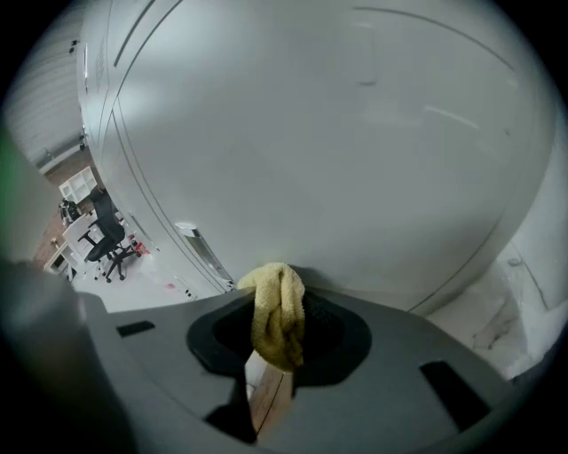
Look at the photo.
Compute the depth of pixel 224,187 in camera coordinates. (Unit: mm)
61
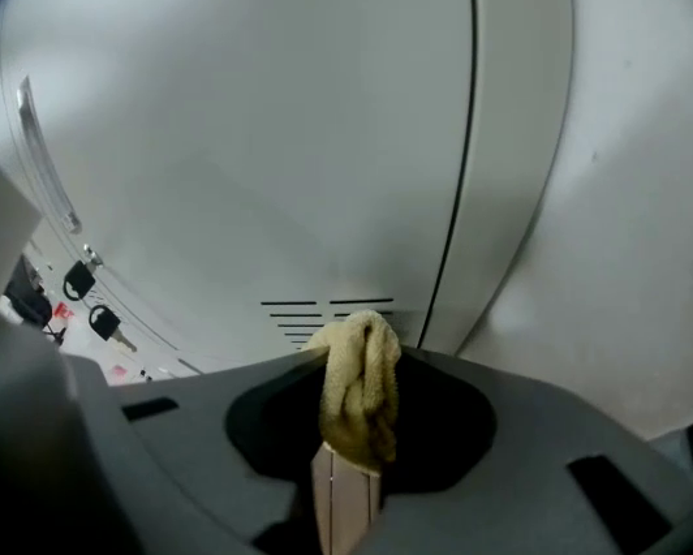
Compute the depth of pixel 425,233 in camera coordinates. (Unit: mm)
62
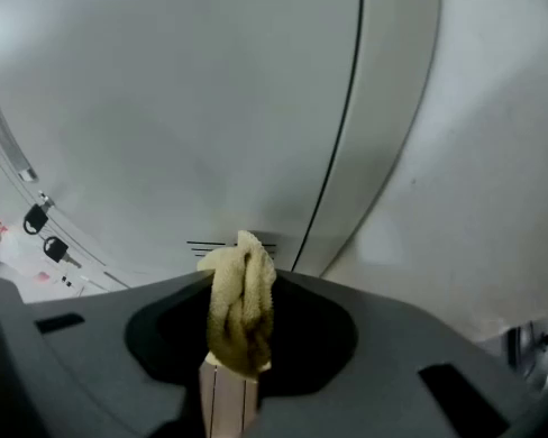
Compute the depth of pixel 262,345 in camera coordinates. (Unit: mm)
86
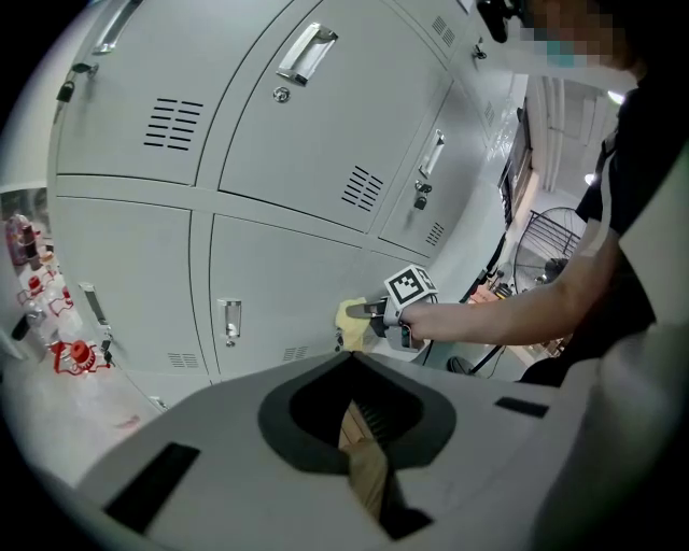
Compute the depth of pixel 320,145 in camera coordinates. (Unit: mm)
190
